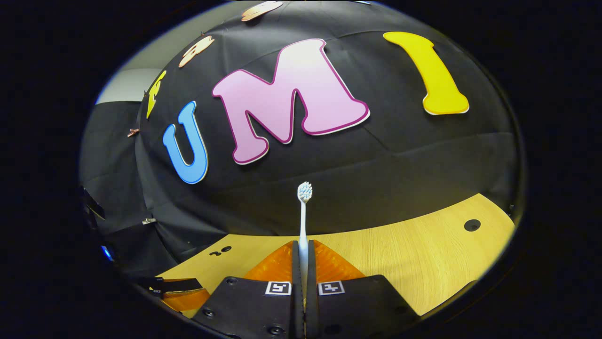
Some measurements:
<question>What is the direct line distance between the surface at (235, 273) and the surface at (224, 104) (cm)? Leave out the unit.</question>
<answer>57.3</answer>
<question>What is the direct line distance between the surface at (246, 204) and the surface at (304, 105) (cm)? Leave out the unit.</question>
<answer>39.7</answer>
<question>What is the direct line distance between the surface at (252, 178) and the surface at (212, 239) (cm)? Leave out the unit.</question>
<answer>58.9</answer>
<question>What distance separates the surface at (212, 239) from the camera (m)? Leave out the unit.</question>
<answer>0.664</answer>
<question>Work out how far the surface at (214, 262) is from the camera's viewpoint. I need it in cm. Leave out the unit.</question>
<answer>42.2</answer>
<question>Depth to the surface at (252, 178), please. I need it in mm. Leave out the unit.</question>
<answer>423</answer>
